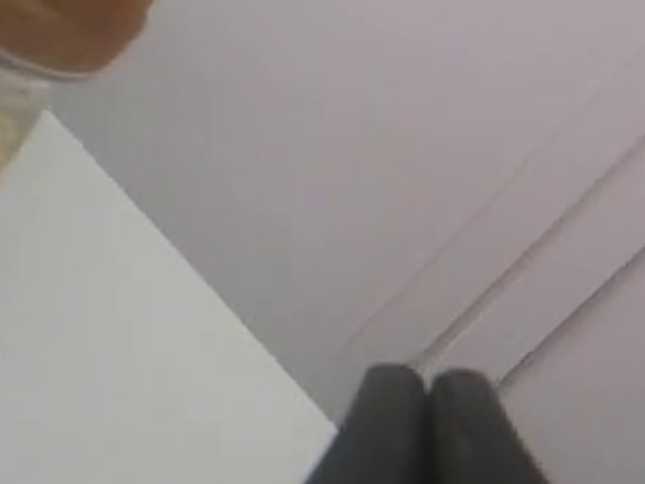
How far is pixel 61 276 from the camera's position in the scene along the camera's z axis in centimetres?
49.6

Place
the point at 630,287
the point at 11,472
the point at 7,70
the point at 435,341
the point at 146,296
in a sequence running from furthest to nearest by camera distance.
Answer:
the point at 435,341 → the point at 630,287 → the point at 146,296 → the point at 11,472 → the point at 7,70

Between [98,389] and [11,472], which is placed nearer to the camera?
[11,472]

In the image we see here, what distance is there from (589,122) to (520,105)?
0.06 meters

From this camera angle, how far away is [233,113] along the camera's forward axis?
1.00 meters

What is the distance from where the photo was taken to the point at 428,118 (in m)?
0.93

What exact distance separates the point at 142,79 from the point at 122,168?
0.09 metres

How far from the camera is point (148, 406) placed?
0.47 meters

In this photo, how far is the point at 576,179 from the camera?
2.916ft

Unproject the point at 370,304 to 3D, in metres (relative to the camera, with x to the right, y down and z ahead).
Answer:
(0.044, 0.057, 0.981)

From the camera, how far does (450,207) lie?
0.94 m

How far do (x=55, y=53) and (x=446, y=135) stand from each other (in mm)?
797

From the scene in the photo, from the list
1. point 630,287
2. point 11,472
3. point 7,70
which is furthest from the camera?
point 630,287

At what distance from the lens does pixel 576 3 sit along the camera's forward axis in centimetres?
86.4

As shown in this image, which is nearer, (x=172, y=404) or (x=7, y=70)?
(x=7, y=70)

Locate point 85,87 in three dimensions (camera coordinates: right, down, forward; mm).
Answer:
(-227, -150, 1056)

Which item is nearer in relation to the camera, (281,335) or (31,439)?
(31,439)

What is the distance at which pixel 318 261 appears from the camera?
99.4cm

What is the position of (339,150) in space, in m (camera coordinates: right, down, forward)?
(0.016, -0.083, 0.967)

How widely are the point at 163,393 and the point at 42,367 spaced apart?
58 millimetres

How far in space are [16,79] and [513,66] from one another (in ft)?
2.56

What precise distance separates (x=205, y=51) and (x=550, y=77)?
325mm

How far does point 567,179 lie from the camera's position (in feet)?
2.92
